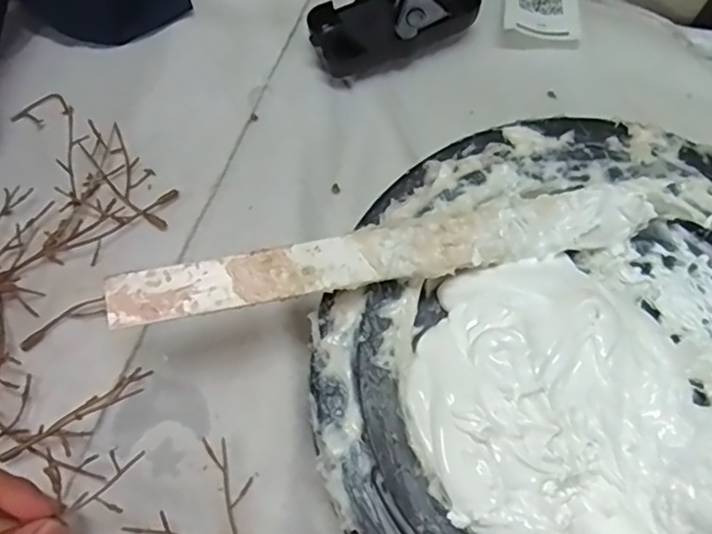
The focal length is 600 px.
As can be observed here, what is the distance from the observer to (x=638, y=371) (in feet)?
0.916

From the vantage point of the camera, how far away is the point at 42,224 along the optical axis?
0.359m

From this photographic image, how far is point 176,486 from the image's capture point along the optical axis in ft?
1.021

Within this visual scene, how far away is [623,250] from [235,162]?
232 millimetres

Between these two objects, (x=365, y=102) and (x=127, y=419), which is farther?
(x=365, y=102)

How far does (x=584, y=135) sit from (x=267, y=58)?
208mm

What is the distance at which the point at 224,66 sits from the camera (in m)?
0.392

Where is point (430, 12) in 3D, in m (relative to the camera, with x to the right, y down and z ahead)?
(0.050, -0.172, 0.404)

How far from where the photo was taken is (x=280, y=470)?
30.7 centimetres

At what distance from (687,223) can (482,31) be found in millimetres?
183

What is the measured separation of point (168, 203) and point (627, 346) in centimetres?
26.5

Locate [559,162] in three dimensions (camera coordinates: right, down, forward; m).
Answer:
(0.110, -0.057, 0.323)

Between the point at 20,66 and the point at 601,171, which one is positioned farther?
the point at 20,66

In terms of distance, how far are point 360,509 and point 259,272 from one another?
113mm

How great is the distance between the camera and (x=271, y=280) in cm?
27.3

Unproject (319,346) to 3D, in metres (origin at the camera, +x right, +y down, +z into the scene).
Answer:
(-0.018, 0.038, 0.293)

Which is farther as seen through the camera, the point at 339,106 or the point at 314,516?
the point at 339,106

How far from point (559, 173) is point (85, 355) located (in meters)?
0.275

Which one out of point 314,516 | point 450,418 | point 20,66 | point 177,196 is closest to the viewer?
point 450,418

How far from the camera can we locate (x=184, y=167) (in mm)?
373

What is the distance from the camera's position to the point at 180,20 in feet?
1.343

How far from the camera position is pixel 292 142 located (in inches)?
14.81

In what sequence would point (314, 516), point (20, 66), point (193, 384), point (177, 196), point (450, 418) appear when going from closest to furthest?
point (450, 418), point (314, 516), point (193, 384), point (177, 196), point (20, 66)
